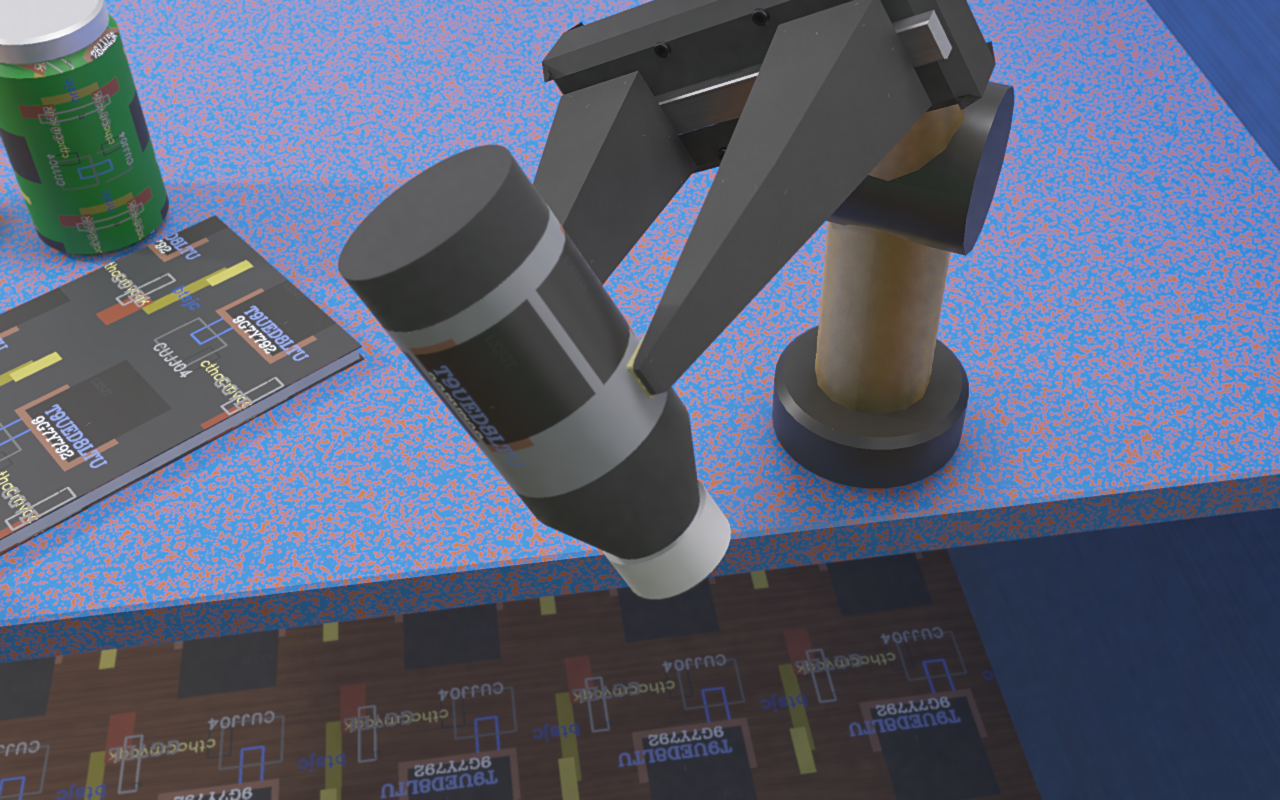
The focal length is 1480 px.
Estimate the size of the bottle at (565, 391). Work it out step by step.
Actual size ≈ 11.8 cm
Opposite edges: (403, 185), (708, 572)
Size in pixels = √((708 − 403)² + (572 − 185)²) = 493 px
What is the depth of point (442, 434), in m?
0.75
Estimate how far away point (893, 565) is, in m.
1.69
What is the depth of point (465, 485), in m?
0.73
